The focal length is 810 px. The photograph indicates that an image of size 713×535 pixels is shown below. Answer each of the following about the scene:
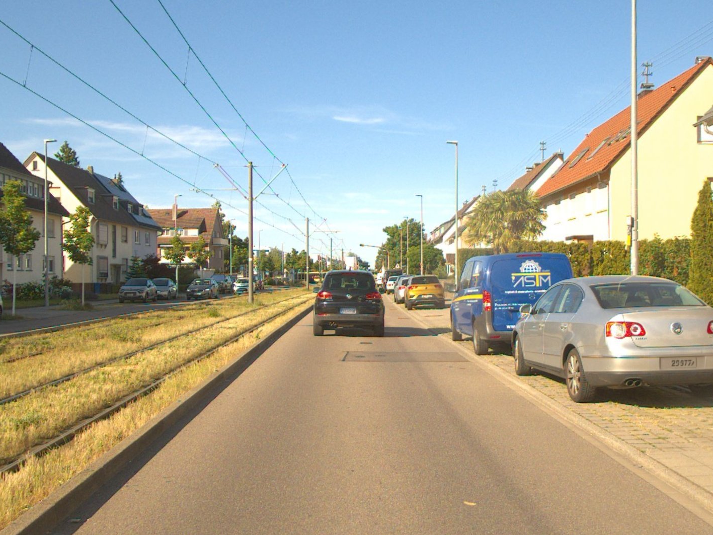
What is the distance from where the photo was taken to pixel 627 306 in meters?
9.19

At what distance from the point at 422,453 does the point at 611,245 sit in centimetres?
2669

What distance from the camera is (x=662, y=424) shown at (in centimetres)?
826

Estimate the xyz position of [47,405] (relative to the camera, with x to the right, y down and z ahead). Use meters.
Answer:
(-3.47, 1.48, 9.15)

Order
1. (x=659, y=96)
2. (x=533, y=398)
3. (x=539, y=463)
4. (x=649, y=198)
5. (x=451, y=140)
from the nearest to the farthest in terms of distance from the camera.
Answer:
(x=539, y=463) < (x=533, y=398) < (x=649, y=198) < (x=659, y=96) < (x=451, y=140)

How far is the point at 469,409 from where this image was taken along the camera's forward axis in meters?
9.33

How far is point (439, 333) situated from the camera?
21608mm

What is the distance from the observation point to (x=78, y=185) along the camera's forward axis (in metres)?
73.4

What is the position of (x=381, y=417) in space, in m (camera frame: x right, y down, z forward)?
(0.27, 1.56, 8.86)

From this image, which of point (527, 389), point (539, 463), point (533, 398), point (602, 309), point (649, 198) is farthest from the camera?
point (649, 198)

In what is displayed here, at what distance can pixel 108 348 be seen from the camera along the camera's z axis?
16.9 metres

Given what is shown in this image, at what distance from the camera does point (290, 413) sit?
9094 mm

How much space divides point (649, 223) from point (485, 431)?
1249 inches

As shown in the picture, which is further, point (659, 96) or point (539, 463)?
point (659, 96)

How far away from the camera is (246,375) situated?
12366 millimetres

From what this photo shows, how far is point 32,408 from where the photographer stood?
8.87m

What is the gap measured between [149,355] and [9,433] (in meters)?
7.19

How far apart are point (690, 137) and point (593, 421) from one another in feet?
106

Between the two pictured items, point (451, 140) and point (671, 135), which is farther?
point (451, 140)

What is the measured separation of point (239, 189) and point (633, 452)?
37.0 metres

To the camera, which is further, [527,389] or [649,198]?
[649,198]

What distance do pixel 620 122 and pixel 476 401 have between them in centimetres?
3874

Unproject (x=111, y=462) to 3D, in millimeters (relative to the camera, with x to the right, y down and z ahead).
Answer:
(-1845, 1400, 6128)
